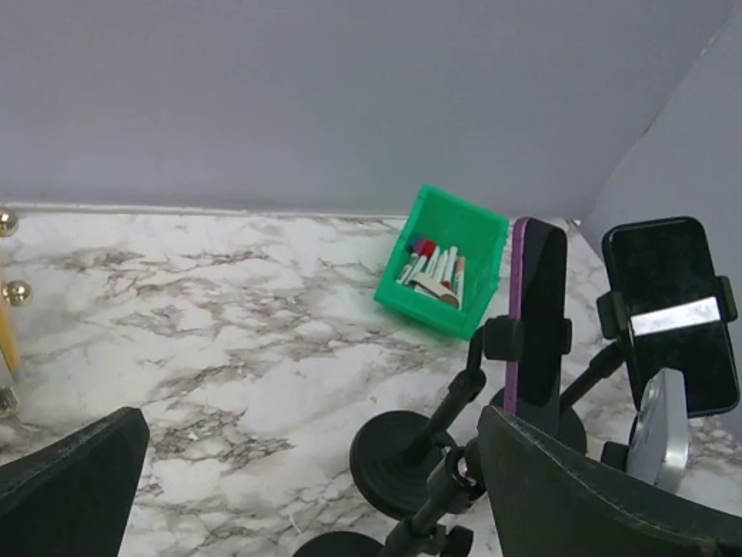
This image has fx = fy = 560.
Prompt: Are the robot's fingers to the left of the small phone located at (540, 243)? Write 1 for yes and 0 for no.
Response: 1

Prompt: Moving 490 mm along the pointing direction, do the gripper's fingertips overshoot the small phone located at (540, 243)? Write 1 for yes and 0 for no.
Response: 1

